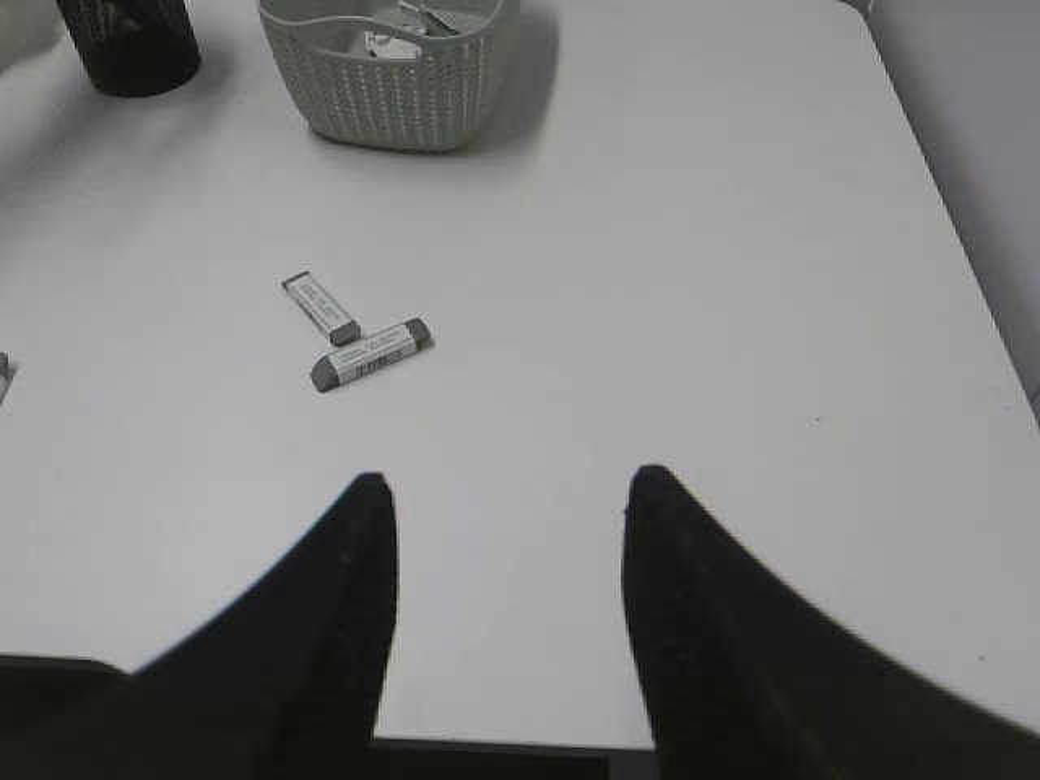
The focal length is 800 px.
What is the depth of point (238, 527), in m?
0.36
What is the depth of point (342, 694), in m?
0.09
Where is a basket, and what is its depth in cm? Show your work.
Location: (428, 101)
Edges: (281, 75), (504, 75)
Apparent span = 504 - 281 = 223 px
Real span ≈ 13.8 cm
Distance from the camera = focal length · real span / apparent span = 800 · 13.8 / 223 = 49.5 cm
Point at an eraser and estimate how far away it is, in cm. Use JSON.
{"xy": [330, 317], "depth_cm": 42.7}
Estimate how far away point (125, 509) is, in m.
0.37
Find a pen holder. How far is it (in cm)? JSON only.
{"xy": [138, 49], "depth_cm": 53.8}
